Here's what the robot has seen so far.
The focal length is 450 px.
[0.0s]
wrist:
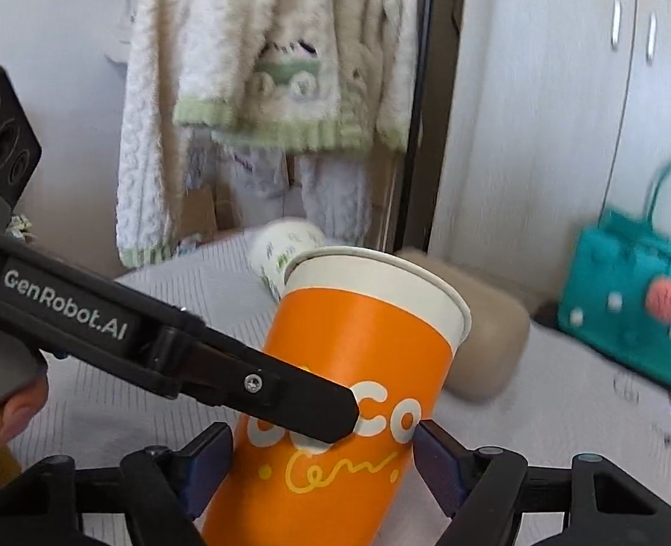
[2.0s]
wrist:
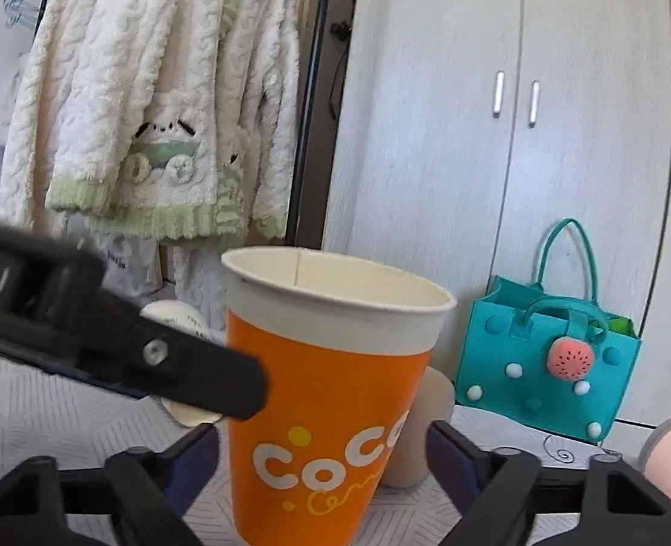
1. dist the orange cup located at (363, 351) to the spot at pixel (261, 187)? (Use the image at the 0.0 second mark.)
128.4 cm
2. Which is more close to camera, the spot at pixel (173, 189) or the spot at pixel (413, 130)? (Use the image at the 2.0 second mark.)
The spot at pixel (173, 189)
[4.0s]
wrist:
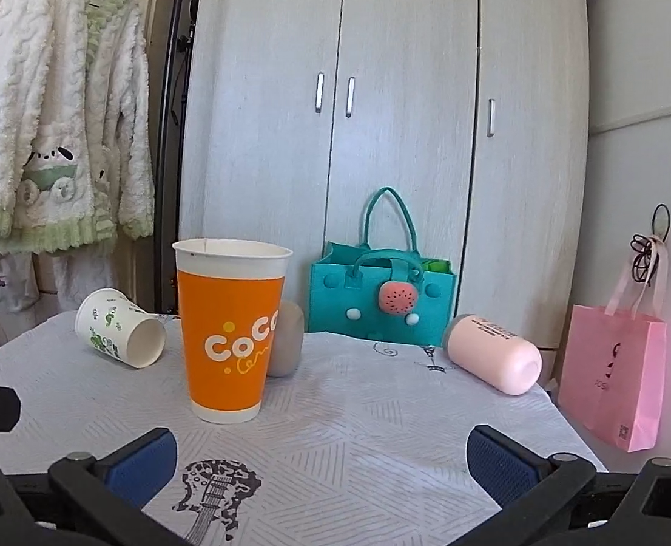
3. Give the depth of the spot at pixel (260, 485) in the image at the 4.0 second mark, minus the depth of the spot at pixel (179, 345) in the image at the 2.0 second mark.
16.2 cm
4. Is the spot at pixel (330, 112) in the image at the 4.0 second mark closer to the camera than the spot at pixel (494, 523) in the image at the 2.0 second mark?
No
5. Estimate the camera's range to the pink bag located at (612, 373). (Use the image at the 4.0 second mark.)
80.1 cm
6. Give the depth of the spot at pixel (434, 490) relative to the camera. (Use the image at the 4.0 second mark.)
26.6 cm
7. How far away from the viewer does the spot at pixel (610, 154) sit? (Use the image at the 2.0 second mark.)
74.8 cm
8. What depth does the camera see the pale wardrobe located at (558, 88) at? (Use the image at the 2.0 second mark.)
76.1 cm
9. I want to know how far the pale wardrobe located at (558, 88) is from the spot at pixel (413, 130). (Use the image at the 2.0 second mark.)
31.2 cm
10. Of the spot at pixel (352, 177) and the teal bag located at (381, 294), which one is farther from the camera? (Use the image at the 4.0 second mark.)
The spot at pixel (352, 177)
